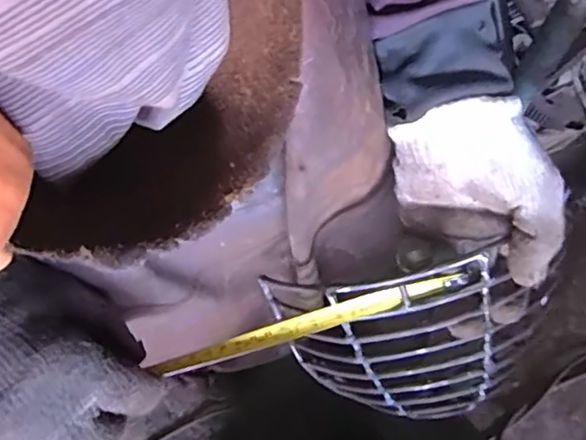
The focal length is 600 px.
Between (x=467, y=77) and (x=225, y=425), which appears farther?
(x=225, y=425)

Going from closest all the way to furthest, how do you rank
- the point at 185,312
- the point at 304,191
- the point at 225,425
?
the point at 304,191, the point at 185,312, the point at 225,425

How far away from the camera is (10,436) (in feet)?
1.01

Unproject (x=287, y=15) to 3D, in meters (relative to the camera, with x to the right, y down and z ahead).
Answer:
(-0.002, -0.063, 0.184)

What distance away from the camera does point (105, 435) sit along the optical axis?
330 mm

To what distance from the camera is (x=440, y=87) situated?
13.57 inches

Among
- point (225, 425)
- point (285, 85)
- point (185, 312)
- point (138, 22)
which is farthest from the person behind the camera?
point (225, 425)

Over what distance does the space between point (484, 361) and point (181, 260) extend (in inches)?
8.56

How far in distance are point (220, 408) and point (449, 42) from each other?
976mm

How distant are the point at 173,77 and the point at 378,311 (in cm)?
23.9

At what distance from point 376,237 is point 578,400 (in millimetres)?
864

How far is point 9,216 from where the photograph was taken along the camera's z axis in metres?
0.18

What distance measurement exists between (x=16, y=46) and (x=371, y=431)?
2.878 feet

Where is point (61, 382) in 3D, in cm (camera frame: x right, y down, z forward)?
(-11.8, 8.3, 30.4)

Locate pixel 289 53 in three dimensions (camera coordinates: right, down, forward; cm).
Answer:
(-0.1, -5.3, 18.9)

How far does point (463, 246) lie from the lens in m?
0.41

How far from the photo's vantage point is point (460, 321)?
1.254 feet

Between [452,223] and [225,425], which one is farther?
[225,425]

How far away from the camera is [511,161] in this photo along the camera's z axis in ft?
1.12

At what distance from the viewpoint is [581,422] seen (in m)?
1.14

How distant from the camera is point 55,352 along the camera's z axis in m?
0.30

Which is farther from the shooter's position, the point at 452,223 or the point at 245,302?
the point at 245,302

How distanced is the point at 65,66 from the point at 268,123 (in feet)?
0.23
